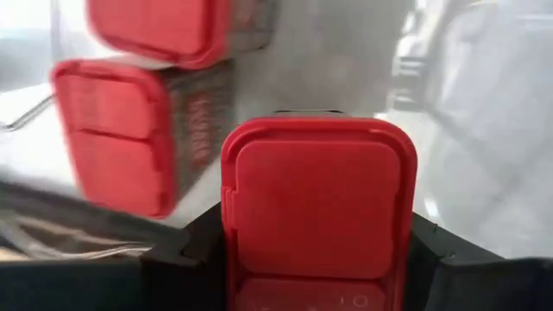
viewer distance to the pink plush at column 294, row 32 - can't see any pink plush
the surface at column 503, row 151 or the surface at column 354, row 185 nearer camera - the surface at column 354, row 185
